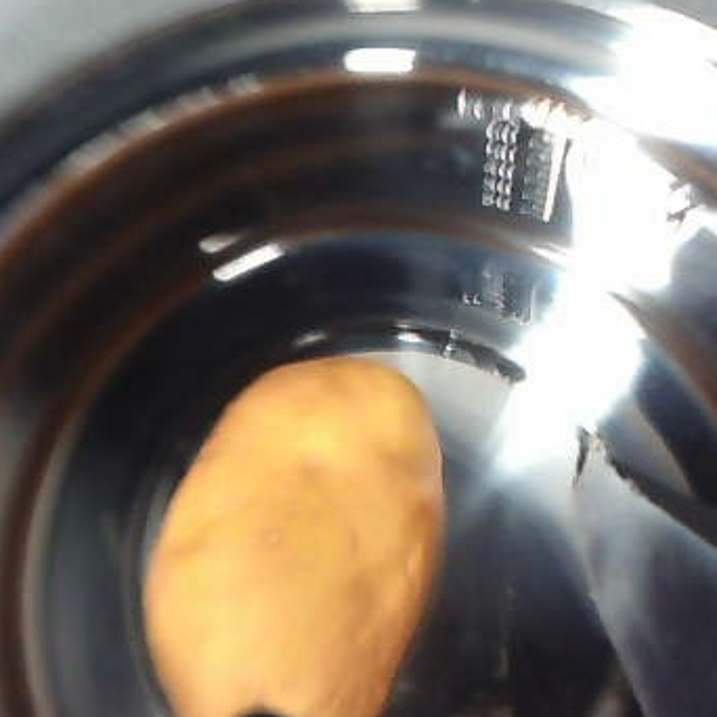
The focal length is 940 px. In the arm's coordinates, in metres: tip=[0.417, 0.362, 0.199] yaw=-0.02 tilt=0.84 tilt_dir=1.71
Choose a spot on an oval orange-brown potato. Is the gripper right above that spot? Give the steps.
Oval orange-brown potato: at (298, 548)
Spot straight below the gripper: (300, 558)
Gap right in the picture ~ 0.000 m
Gap up in the picture ~ 0.001 m
Picture right, in the arm's axes = (cos(yaw), sin(yaw)) = (cos(-0.02), sin(-0.02)) = (1.000, -0.020)
Picture up, in the arm's axes = (-sin(yaw), cos(yaw)) = (0.020, 1.000)
Move = gap right * picture right + gap up * picture up = 0.000 * (1.000, -0.020) + 0.001 * (0.020, 1.000) = (0.000, 0.001) m
Goal = tip + move = (0.417, 0.362) + (0.000, 0.001) = (0.417, 0.363) m
Distance to move = sqrt(0.000**2 + 0.001**2) = 0.001 m
Lined up (within 0.02 m)? 0.001 < 0.02, so yes
